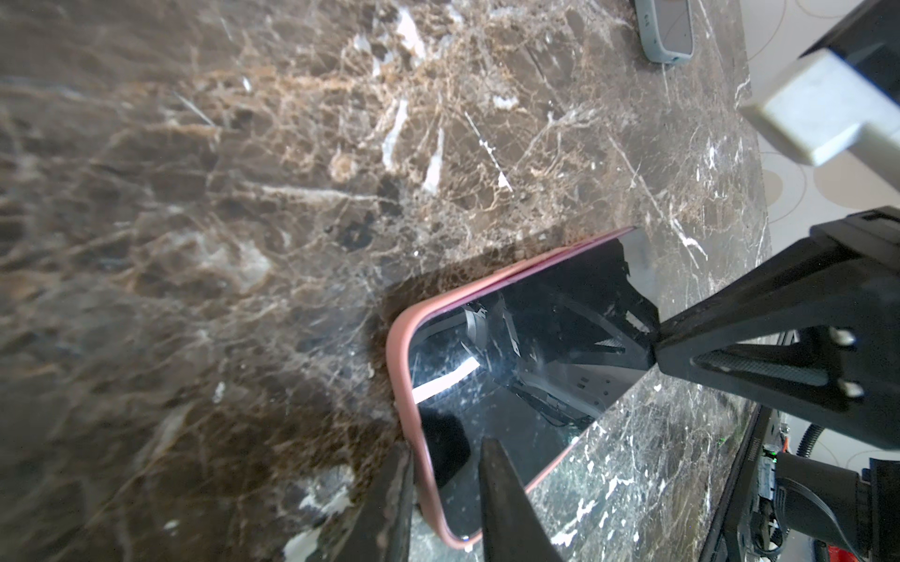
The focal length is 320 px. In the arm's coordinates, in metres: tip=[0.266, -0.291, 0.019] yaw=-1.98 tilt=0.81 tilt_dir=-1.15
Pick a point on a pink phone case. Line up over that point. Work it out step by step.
Pink phone case: pixel (423, 311)
Spot straight below the gripper: (443, 463)
Gap right in the picture: about -0.009 m
Gap up in the picture: about 0.043 m
Picture right, in the arm's axes = (cos(yaw), sin(yaw)) = (cos(-1.98), sin(-1.98)) = (-0.398, -0.917)
Picture up, in the arm's axes = (-sin(yaw), cos(yaw)) = (0.917, -0.398)
Move = gap right * picture right + gap up * picture up = -0.009 * (-0.398, -0.917) + 0.043 * (0.917, -0.398) = (0.043, -0.009) m
Goal = tip + move = (0.266, -0.291) + (0.043, -0.009) = (0.309, -0.300) m
Length of the move = sqrt(0.043^2 + (-0.009)^2) = 0.044 m
Lined up to begin with (within 0.02 m)? 0.044 >= 0.02, so no
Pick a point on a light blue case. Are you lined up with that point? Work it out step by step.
Light blue case: pixel (657, 53)
Spot straight below the gripper: (443, 463)
Gap right in the picture: about 0.177 m
Gap up in the picture: about 0.207 m
Picture right, in the arm's axes = (cos(yaw), sin(yaw)) = (cos(-1.98), sin(-1.98)) = (-0.398, -0.917)
Picture up, in the arm's axes = (-sin(yaw), cos(yaw)) = (0.917, -0.398)
Move = gap right * picture right + gap up * picture up = 0.177 * (-0.398, -0.917) + 0.207 * (0.917, -0.398) = (0.119, -0.245) m
Goal = tip + move = (0.266, -0.291) + (0.119, -0.245) = (0.385, -0.536) m
Length of the move = sqrt(0.119^2 + (-0.245)^2) = 0.272 m
Lined up (within 0.02 m)? 0.272 >= 0.02, so no
